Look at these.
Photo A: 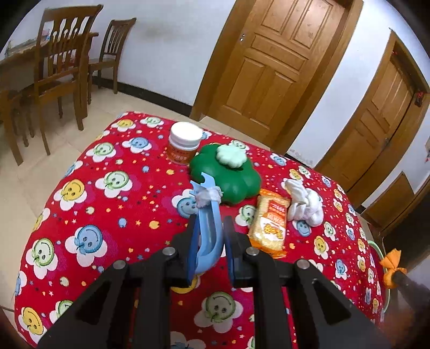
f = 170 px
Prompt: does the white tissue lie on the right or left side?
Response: Right

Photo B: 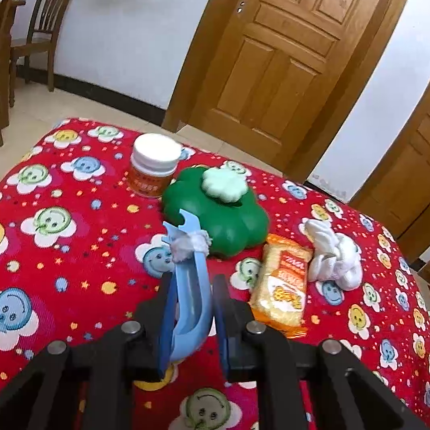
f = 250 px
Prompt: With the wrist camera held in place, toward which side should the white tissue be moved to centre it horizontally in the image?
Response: Left

